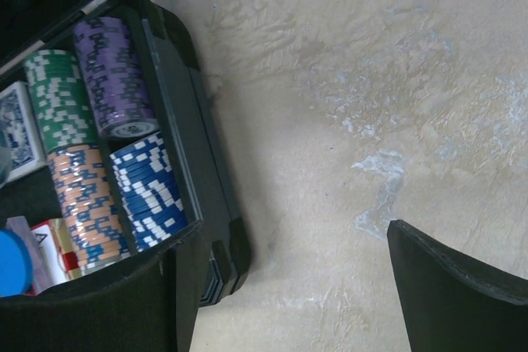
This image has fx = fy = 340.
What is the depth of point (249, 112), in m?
0.246
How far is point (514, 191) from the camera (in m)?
0.191
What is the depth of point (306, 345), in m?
0.246
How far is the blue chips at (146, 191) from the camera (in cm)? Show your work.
True size ≈ 3.4 cm
Edge pixels: (122, 199), (175, 183)
Size in the image = √((175 − 122)² + (199 − 183)²) = 55 px
Depth = focal length × true size ÷ size in the image = 340 × 3.4 ÷ 55 = 21.0 cm
